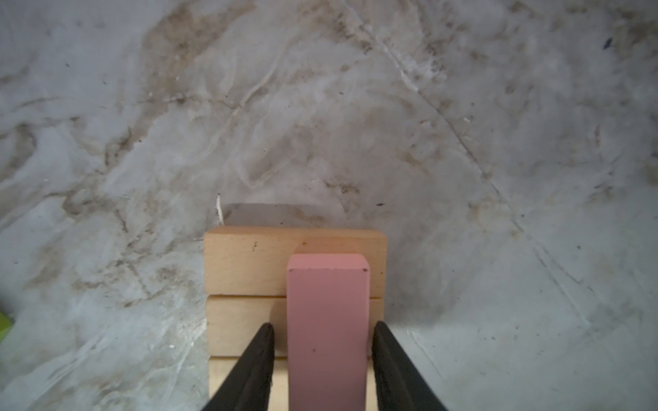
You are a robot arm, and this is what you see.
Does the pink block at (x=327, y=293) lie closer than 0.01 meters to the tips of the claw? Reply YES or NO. NO.
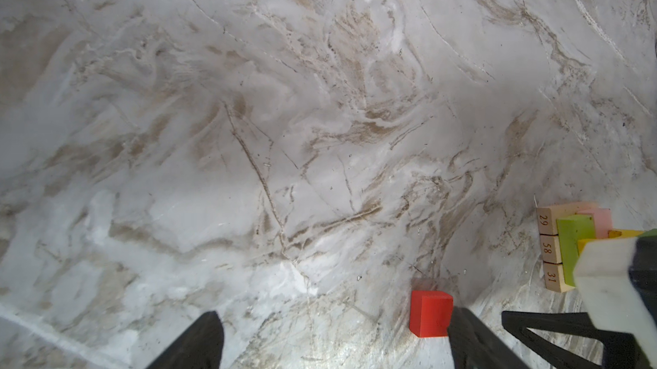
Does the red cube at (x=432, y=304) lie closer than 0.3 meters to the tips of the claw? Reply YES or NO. YES.
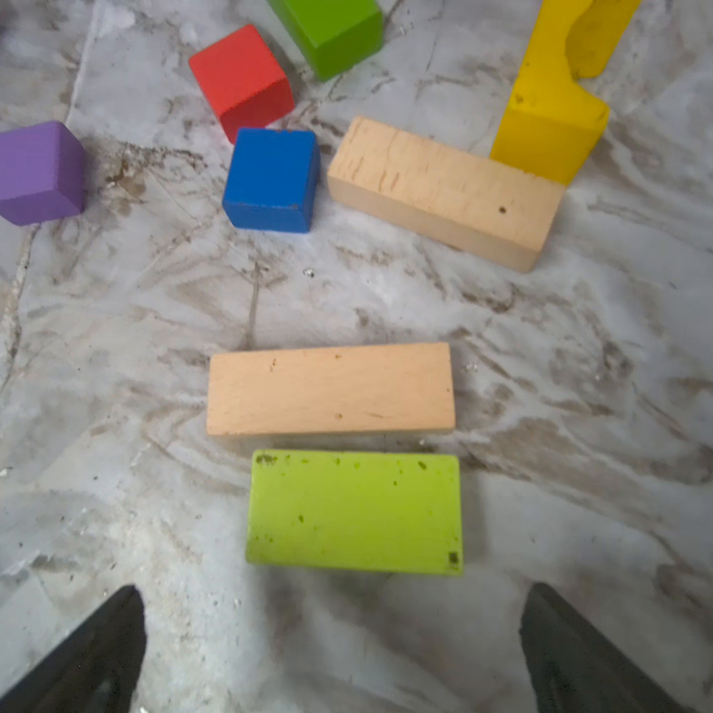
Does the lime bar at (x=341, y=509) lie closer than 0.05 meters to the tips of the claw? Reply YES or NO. YES.
